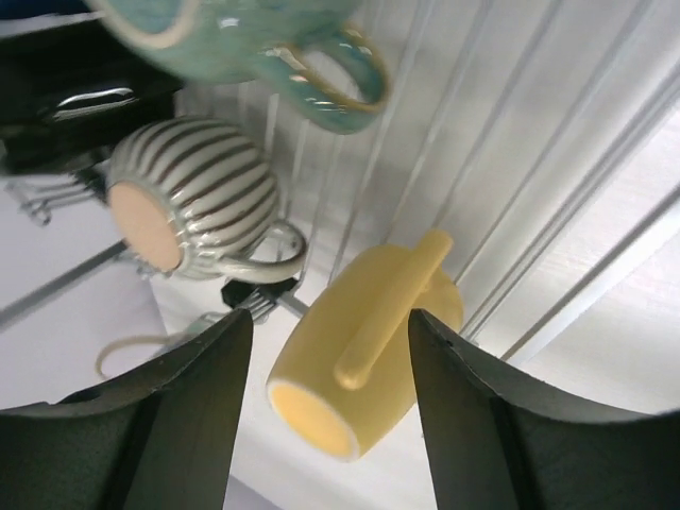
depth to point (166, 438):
0.07 m
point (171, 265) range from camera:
0.25 m
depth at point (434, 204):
0.27 m
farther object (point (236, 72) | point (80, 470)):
point (236, 72)
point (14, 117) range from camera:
0.22 m
